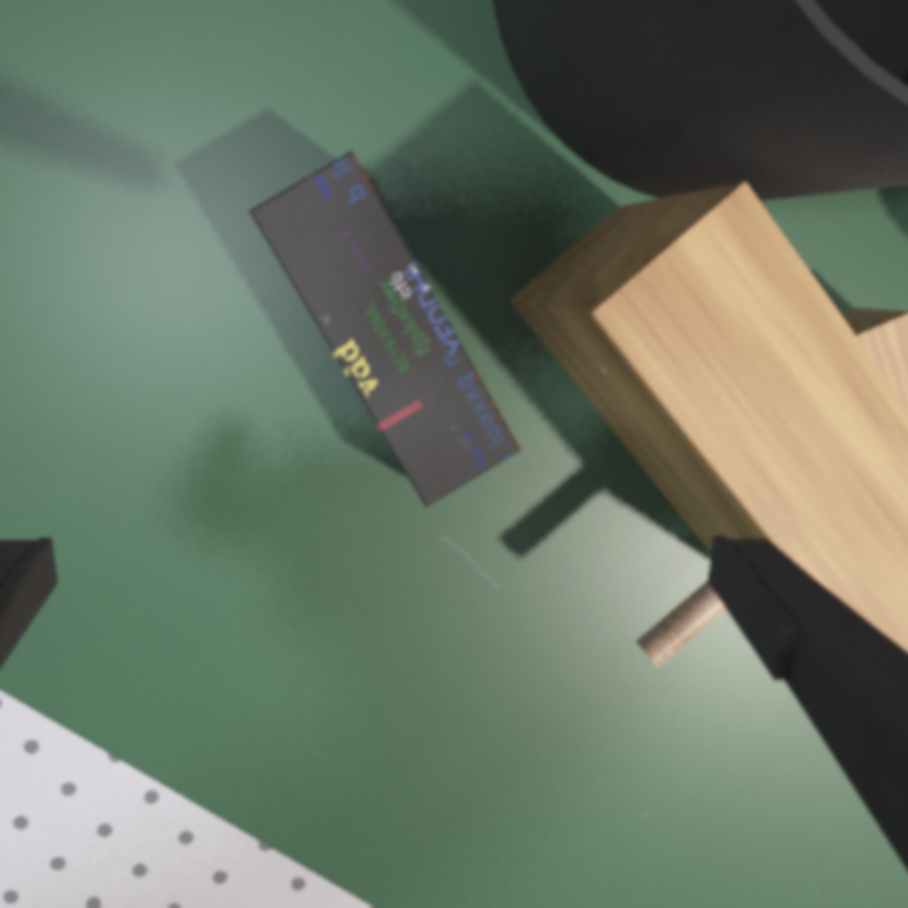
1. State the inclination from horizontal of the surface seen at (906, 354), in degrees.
0
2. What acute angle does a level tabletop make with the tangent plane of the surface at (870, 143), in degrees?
90
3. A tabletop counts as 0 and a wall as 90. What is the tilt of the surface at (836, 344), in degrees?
0
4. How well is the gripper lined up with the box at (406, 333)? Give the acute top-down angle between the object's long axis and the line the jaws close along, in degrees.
60
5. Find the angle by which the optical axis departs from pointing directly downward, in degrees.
16
